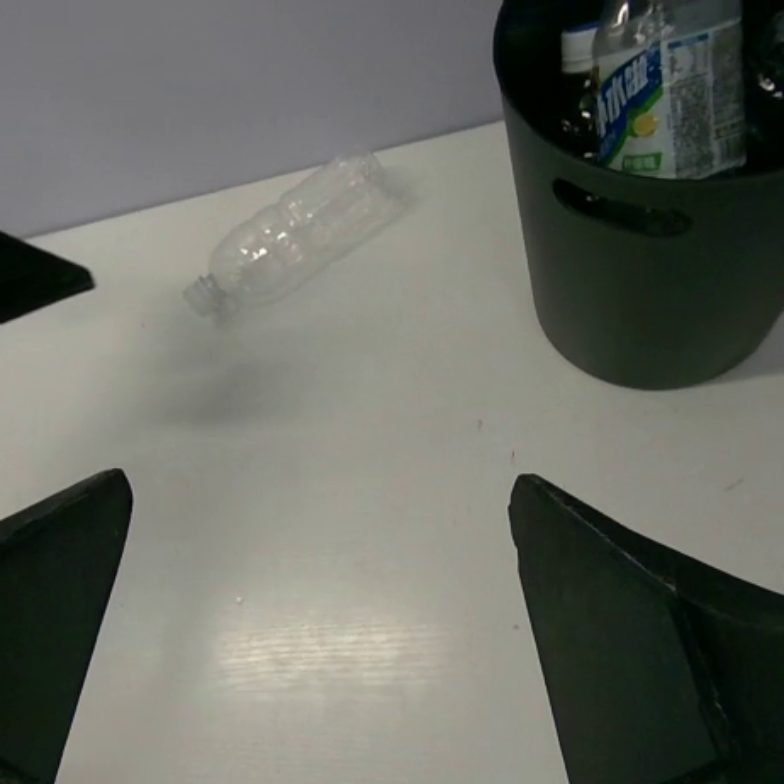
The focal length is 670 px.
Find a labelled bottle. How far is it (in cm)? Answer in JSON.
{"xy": [667, 85], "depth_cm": 32.4}
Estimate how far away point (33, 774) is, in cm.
10.5
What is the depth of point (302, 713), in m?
0.479
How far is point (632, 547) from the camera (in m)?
0.099
